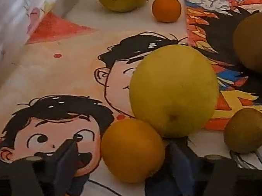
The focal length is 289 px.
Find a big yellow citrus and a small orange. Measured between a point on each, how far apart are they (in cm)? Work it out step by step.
Big yellow citrus: pixel (173, 90), depth ≈ 15.2 cm
Small orange: pixel (132, 150), depth ≈ 14.0 cm
Gap in the image plane ≈ 3.7 cm
Depth gap = 15.2 − 14.0 = 1.2 cm
Distance = √(gap in the image plane² + depth gap²) = √(3.7² + 1.2²) = 3.9 cm
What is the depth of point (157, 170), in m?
0.146
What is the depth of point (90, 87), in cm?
22.3
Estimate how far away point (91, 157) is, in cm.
16.8
